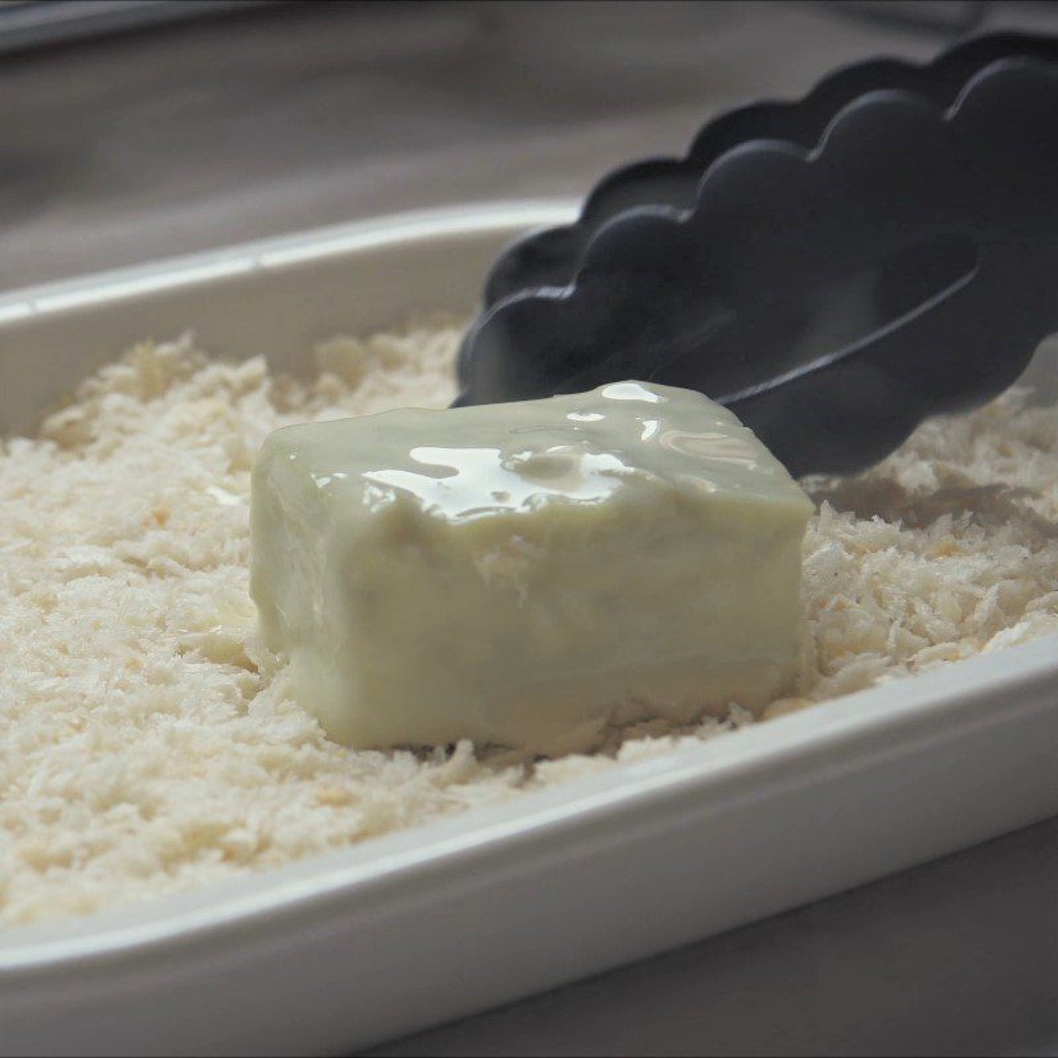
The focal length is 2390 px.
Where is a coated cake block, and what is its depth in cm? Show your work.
Pixel: (529, 568)
Endpoints: (251, 575), (799, 556)
Apparent size = √((799 − 251)² + (575 − 556)²) = 548 px
True size ≈ 6.8 cm
Distance = focal length × true size / apparent size = 2390 × 6.8 / 548 = 29.7 cm
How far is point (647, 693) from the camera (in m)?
0.301
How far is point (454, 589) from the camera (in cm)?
29.2
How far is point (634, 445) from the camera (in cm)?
30.5
